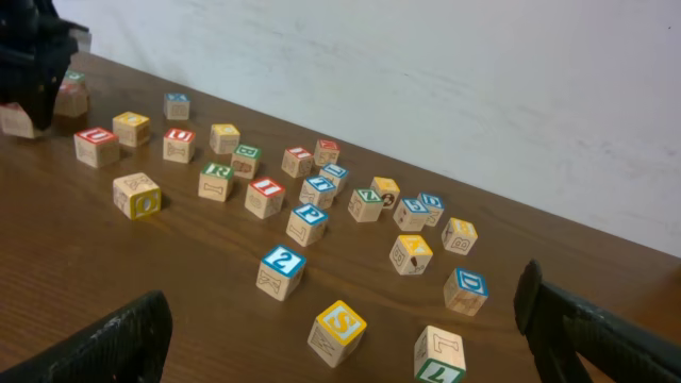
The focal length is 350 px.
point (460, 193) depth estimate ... 58.0cm
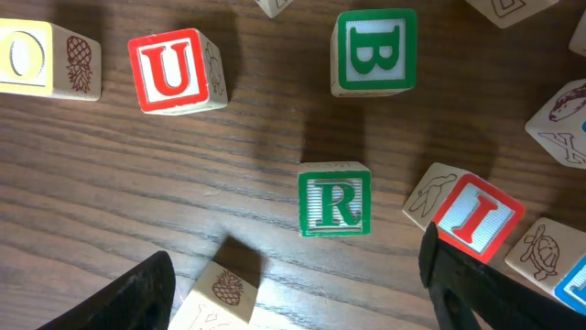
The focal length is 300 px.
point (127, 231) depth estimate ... 16.0cm
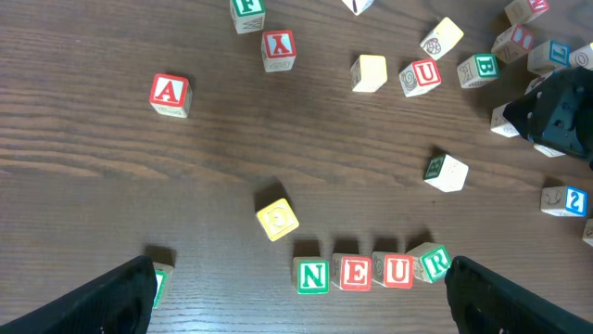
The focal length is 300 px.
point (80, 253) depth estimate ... 27.0cm
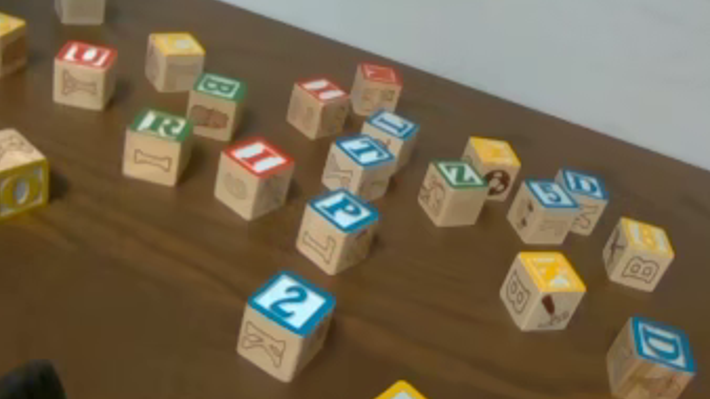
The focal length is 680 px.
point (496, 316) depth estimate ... 37.3cm
